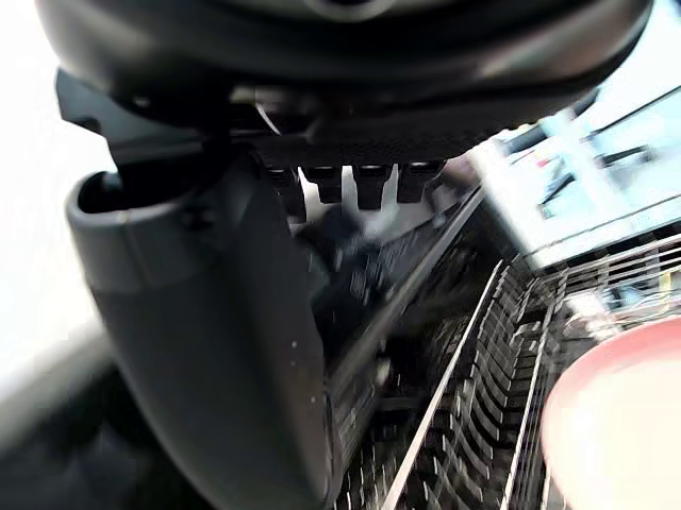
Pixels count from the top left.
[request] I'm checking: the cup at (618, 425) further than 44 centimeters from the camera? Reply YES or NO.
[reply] NO
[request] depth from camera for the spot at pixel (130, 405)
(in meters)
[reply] approximately 0.163 meters
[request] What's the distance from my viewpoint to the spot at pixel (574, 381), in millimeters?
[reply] approximately 302 millimeters
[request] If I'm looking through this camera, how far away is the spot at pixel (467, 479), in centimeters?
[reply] approximately 31.2 centimeters
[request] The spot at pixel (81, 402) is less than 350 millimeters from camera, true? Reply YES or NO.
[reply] YES
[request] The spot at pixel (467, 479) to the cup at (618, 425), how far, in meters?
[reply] approximately 0.140 meters
